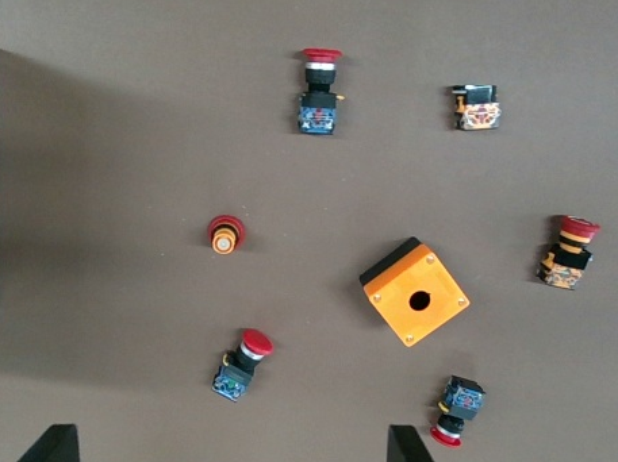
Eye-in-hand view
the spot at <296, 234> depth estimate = 0.568 m
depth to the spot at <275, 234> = 0.566 m
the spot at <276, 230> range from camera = 0.565 m
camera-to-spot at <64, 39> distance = 0.502 m
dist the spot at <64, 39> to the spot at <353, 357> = 0.454 m
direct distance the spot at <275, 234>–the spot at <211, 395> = 0.211 m
